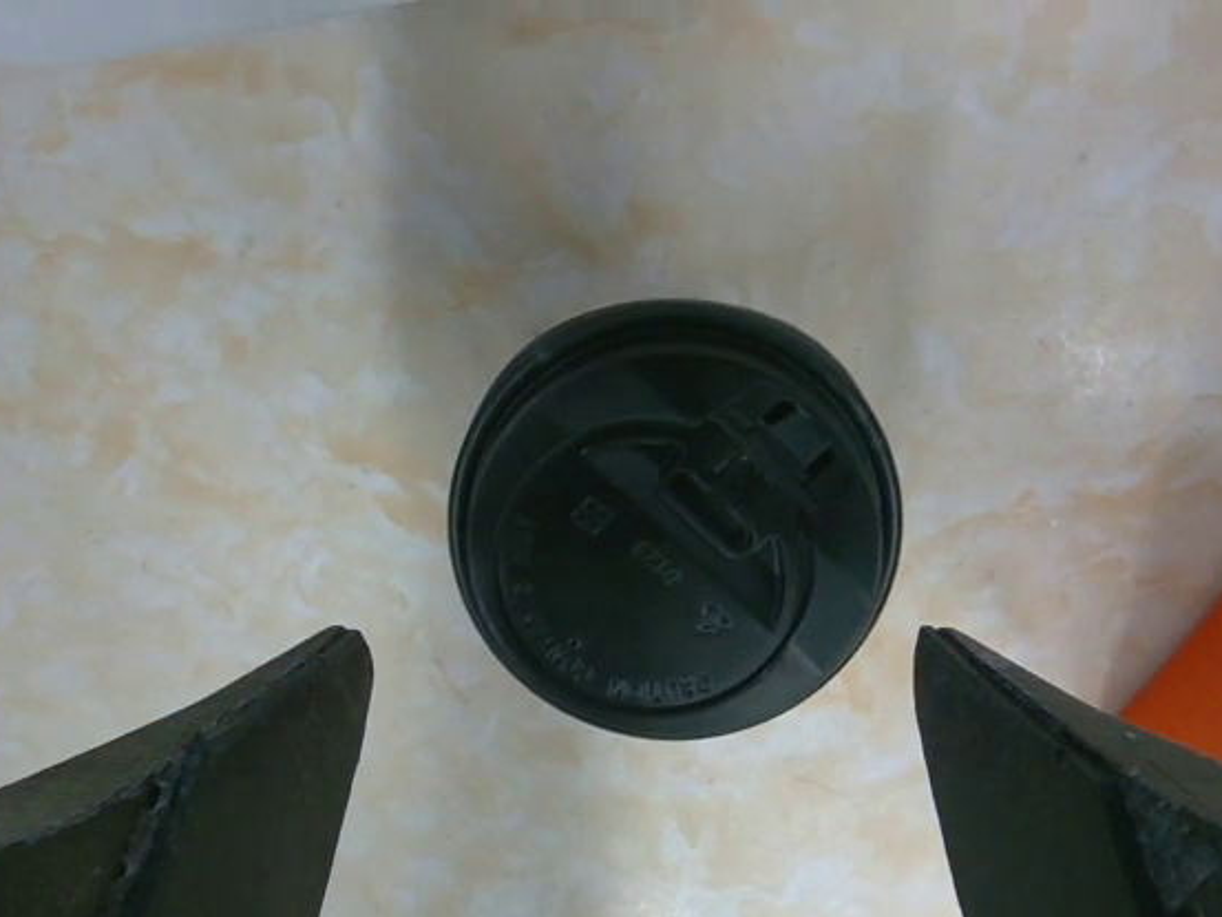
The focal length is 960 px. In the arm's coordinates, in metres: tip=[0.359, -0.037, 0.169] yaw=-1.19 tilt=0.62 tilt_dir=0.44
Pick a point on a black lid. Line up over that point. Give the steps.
Black lid: at (679, 502)
Spot straight below the gripper: (646, 589)
Error right in the image: about 0.006 m
Error up in the image: about 0.017 m
Image right, in the arm's axes = (cos(yaw), sin(yaw)) = (cos(-1.19), sin(-1.19)) = (0.372, -0.928)
Image up, in the arm's axes = (-sin(yaw), cos(yaw)) = (0.928, 0.372)
Move = error right * image right + error up * image up = 0.006 * (0.372, -0.928) + 0.017 * (0.928, 0.372) = (0.018, 0.001) m
Goal = tip + move = (0.359, -0.037) + (0.018, 0.001) = (0.377, -0.036) m
Distance to move = sqrt(0.018^2 + 0.001^2) = 0.018 m
Lined up before the move (within 0.02 m)? 0.018 < 0.02, so yes
